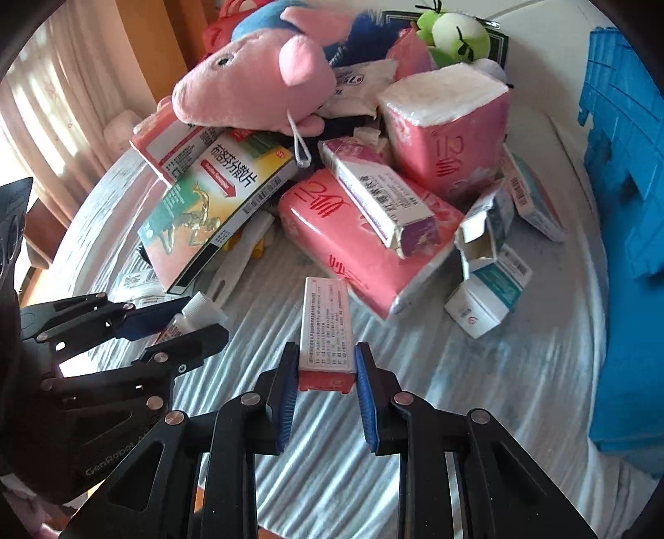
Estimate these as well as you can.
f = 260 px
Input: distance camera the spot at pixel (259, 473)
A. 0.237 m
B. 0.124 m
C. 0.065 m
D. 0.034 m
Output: B
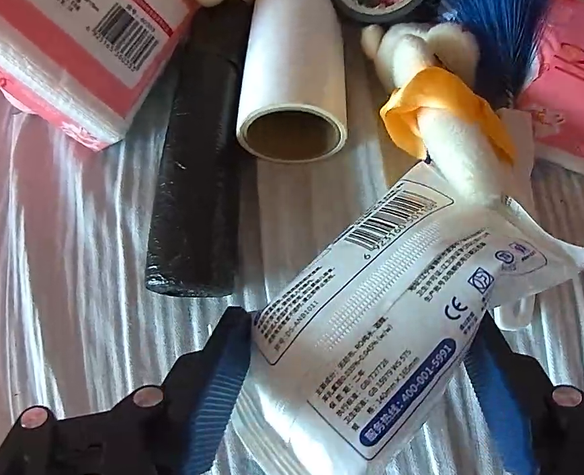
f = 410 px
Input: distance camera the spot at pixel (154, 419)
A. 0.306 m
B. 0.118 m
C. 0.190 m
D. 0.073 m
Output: D
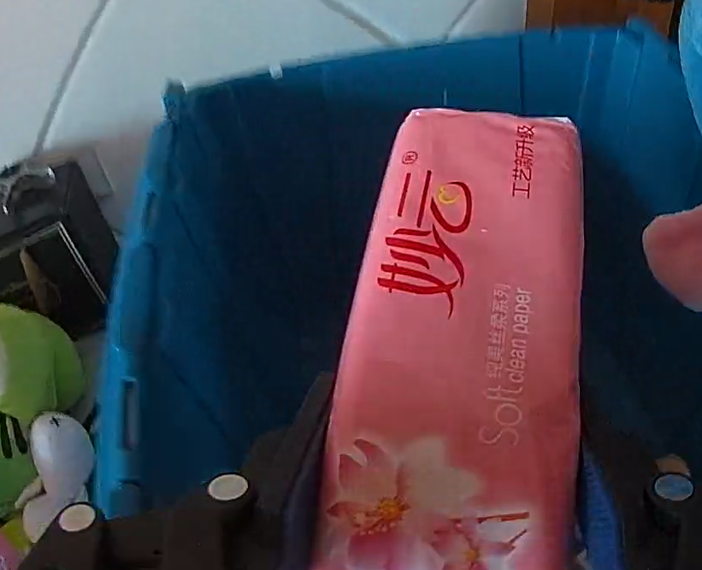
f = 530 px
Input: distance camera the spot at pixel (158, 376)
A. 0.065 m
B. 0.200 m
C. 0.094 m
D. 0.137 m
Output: B
